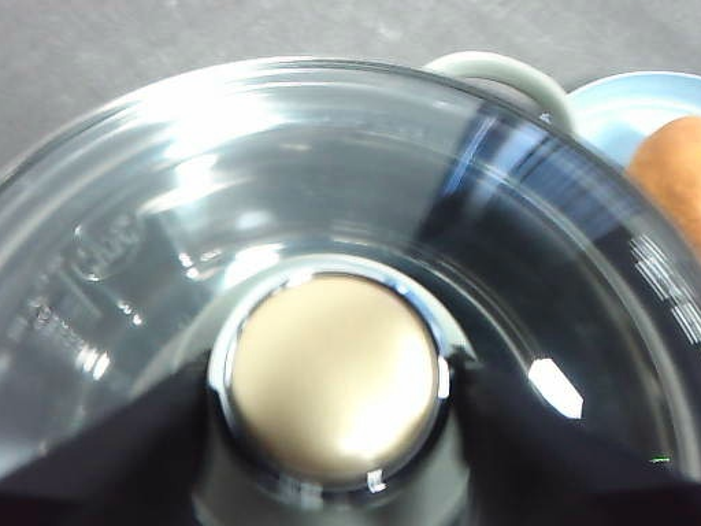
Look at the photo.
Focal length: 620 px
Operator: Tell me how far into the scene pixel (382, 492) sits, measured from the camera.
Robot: 0.102 metres
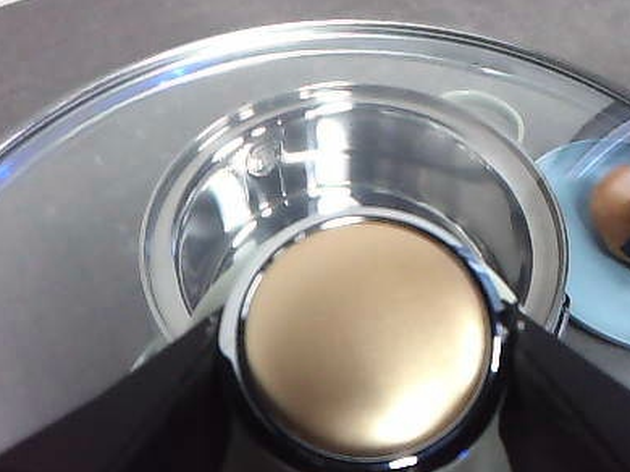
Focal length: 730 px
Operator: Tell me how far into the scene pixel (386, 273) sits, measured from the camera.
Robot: 0.108 metres
